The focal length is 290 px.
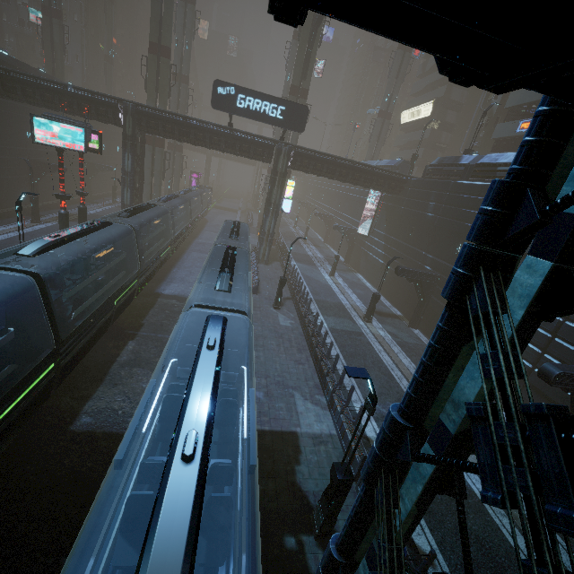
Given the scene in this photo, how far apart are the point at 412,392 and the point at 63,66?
2223 inches

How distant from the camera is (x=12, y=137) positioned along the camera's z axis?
1138 inches

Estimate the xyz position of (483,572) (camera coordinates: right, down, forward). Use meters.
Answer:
(5.76, 8.36, 8.40)

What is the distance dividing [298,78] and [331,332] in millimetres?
30211

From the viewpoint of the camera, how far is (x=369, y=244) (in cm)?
3528

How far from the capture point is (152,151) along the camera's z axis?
34.2 metres

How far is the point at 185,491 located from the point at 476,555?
1034cm

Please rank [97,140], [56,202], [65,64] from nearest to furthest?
1. [97,140]
2. [56,202]
3. [65,64]

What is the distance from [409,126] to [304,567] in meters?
62.7

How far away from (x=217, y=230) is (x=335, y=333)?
32.3 metres

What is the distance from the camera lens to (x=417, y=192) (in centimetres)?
2728

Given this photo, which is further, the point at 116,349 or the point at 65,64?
the point at 65,64

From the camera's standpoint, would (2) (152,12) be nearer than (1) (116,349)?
No

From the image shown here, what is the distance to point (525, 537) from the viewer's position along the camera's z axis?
7.41 ft

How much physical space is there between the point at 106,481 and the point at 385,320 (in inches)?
828

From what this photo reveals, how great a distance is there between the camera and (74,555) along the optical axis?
299 inches

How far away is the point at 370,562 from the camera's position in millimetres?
5199

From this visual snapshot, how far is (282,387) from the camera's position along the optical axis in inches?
545

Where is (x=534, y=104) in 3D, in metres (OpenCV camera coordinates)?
(24.04, -17.76, 27.92)

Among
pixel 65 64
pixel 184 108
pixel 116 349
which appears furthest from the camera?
pixel 65 64

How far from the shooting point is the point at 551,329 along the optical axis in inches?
565

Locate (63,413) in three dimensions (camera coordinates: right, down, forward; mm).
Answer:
(-8747, 4961, 11219)

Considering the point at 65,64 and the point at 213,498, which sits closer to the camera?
the point at 213,498
